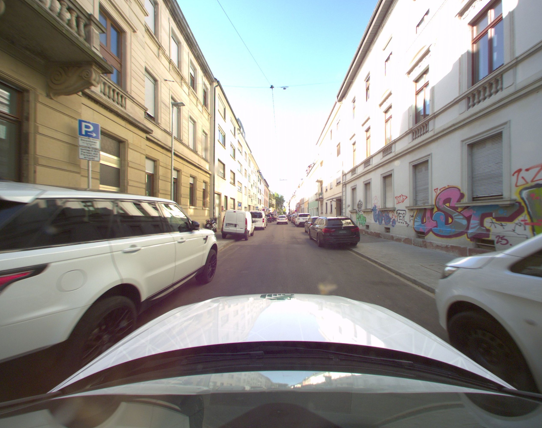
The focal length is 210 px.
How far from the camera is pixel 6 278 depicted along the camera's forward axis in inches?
53.7

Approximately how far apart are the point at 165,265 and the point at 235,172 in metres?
23.6

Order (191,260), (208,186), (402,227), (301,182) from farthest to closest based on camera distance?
1. (301,182)
2. (208,186)
3. (402,227)
4. (191,260)

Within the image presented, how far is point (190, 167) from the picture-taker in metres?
13.8

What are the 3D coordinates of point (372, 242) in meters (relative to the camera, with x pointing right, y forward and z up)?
(5.31, 10.79, -1.45)

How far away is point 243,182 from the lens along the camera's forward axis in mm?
32467

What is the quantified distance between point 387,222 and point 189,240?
11235mm

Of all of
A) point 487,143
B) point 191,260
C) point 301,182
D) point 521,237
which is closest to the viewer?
point 521,237

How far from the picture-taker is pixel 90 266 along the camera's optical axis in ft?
6.02

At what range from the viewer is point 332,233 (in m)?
9.24

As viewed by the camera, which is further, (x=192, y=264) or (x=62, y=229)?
(x=192, y=264)

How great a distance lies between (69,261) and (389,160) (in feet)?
42.0

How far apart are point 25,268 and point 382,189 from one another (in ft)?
44.5

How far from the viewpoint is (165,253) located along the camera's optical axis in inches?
114

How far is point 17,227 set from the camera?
4.79ft

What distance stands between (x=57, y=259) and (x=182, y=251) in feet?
6.10

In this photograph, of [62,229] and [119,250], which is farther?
[119,250]

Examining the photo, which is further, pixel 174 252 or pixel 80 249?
pixel 174 252

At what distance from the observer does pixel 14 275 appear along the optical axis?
1.40 m

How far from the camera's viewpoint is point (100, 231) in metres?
2.10

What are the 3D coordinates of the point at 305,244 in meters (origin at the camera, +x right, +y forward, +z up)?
(1.77, 10.67, -1.55)

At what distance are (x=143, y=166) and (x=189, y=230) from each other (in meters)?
6.25

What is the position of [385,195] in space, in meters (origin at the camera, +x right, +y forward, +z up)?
(6.71, 12.01, 1.07)
